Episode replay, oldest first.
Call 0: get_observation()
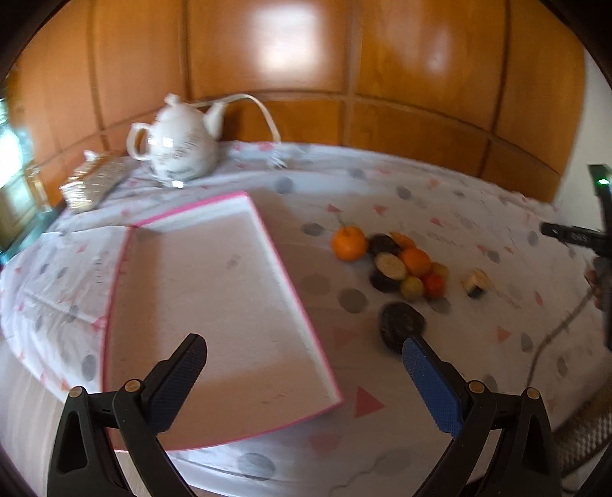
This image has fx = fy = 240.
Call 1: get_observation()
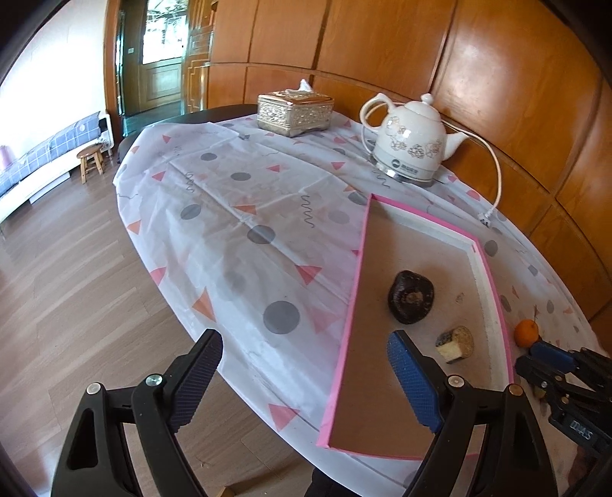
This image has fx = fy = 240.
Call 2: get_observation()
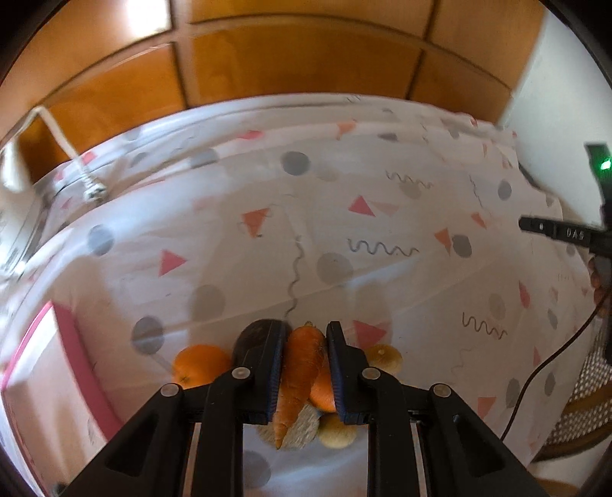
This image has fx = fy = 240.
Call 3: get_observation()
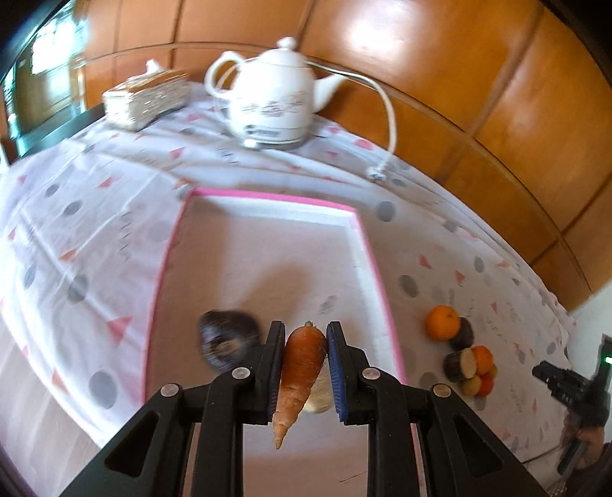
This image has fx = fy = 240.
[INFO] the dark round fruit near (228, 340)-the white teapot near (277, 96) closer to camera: the dark round fruit
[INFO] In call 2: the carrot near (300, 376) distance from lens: 11 cm
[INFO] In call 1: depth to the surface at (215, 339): 9 cm
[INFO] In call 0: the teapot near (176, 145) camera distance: 36 cm
